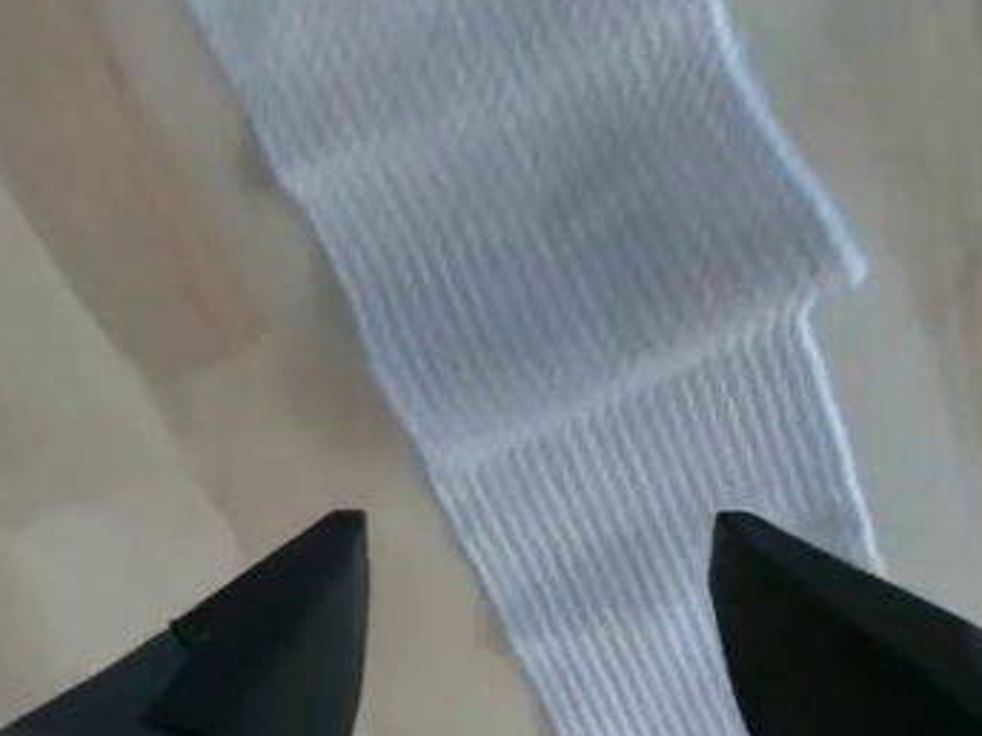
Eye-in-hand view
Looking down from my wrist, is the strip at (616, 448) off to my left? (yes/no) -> no
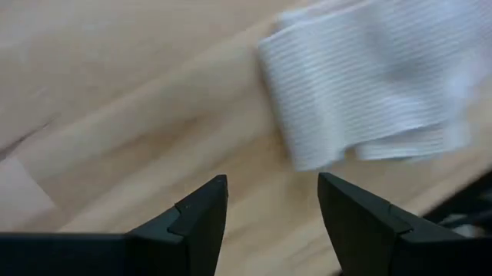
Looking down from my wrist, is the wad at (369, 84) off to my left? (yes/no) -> no
